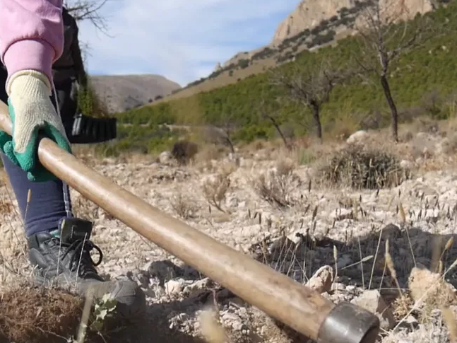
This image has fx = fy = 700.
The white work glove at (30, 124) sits 112.2 centimetres from the camera.
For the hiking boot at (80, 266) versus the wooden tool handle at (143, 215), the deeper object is the hiking boot.
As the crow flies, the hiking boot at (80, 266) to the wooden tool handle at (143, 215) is 43.2 centimetres.
